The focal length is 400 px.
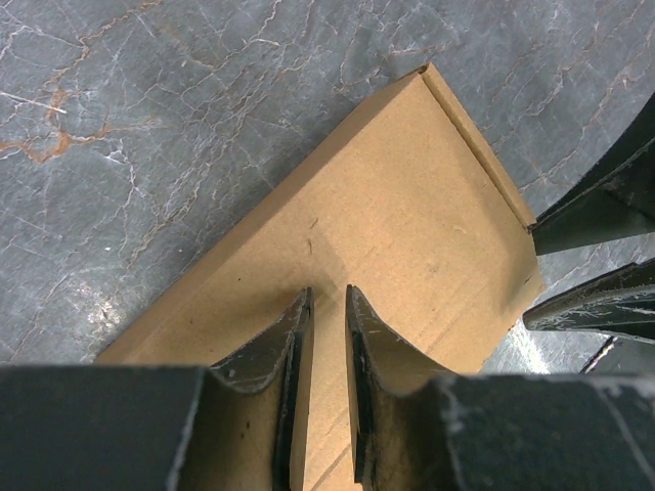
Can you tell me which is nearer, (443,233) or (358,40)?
(443,233)

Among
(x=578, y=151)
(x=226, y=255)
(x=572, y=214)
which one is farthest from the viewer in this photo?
(x=578, y=151)

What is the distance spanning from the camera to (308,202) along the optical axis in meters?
0.148

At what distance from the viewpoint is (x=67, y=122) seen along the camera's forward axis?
160 mm

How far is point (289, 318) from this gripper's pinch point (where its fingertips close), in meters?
0.039

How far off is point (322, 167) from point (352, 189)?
14 millimetres

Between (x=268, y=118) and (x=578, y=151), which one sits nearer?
(x=268, y=118)

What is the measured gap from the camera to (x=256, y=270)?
14.3cm

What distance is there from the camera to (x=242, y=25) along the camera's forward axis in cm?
18.3

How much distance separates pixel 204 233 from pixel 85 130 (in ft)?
0.207

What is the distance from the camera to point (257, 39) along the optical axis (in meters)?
0.186

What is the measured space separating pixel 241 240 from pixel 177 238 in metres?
0.048

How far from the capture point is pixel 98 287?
0.169 metres

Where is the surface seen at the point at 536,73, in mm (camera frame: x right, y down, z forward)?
(128, -110, 251)

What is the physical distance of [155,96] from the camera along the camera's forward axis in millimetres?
172

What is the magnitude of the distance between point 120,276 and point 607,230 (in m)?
0.228

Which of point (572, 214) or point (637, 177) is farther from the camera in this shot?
point (572, 214)

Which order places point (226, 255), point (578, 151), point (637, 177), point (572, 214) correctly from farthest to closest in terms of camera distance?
1. point (578, 151)
2. point (572, 214)
3. point (637, 177)
4. point (226, 255)

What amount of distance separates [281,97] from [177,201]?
0.069 m

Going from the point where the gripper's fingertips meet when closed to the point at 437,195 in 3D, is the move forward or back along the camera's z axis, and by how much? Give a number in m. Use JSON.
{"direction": "forward", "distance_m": 0.019}

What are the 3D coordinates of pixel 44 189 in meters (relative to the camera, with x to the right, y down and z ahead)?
(-0.116, -0.023, 0.159)

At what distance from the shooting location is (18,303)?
159 mm

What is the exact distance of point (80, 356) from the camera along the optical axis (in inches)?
6.64

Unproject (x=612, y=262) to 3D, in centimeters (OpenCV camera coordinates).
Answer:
(20.4, 1.2, 29.1)

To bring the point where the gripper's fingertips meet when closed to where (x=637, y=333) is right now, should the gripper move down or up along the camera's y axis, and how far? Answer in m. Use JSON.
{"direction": "down", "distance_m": 0.019}

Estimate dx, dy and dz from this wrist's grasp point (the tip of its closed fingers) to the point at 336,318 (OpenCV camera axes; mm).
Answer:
(3, 9, 7)

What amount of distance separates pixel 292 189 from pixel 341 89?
3.09 inches
